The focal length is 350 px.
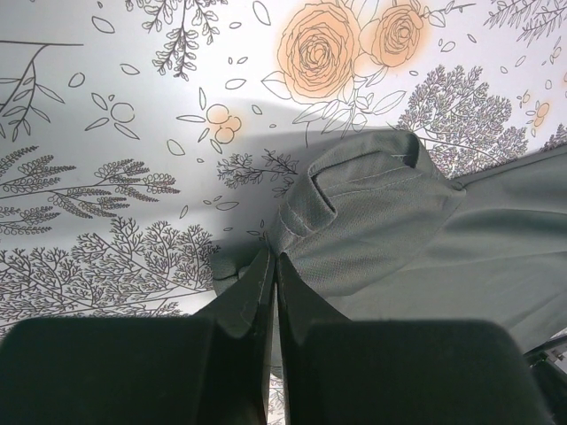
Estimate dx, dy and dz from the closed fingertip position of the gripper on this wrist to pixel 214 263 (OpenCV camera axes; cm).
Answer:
(-3.1, 0.7, 3.4)

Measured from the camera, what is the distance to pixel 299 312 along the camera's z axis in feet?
0.264

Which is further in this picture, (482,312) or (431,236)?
(482,312)

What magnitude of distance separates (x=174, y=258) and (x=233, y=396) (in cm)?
13.2

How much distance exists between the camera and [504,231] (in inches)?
10.40

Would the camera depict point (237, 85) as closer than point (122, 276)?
Yes

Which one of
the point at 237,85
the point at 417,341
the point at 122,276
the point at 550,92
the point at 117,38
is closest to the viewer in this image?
the point at 417,341

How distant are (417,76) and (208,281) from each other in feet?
0.503

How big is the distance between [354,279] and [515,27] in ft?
0.537

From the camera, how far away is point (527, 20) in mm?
184

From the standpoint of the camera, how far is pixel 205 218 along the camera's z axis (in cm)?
16.9

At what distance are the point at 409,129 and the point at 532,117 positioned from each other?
10.4 centimetres

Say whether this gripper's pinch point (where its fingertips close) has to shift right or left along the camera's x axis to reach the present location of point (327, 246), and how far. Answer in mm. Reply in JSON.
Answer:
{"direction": "right", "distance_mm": 29}

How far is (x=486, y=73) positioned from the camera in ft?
0.631

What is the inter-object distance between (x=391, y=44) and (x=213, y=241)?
12.7cm

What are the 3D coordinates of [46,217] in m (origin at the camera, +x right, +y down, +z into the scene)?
(-0.093, 0.001, 0.139)

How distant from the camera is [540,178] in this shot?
0.256 metres

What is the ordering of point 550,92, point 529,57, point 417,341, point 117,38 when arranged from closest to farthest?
point 417,341
point 117,38
point 529,57
point 550,92

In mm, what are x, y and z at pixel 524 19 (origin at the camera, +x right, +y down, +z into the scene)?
(132, -104, 183)

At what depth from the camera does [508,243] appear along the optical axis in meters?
0.275

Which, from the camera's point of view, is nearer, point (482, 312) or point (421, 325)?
point (421, 325)

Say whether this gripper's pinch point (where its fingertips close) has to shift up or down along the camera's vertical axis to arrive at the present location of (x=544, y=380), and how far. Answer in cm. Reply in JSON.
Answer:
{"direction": "down", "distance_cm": 22.2}

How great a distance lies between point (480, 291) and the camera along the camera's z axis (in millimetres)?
320

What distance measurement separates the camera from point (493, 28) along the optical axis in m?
0.178

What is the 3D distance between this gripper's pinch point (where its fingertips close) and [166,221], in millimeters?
54

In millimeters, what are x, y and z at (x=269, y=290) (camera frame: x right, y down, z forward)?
(-2, 21, 97)
